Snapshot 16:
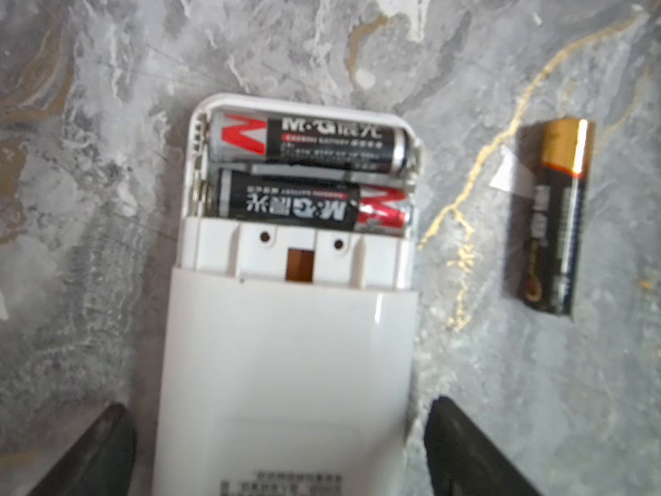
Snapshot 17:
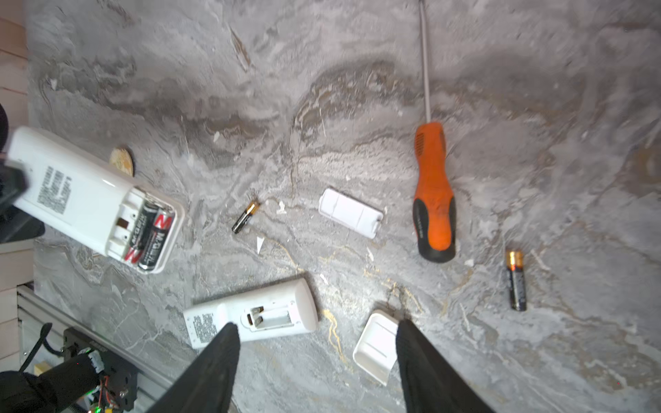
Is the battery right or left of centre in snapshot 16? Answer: Right
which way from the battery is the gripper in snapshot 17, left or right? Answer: Right
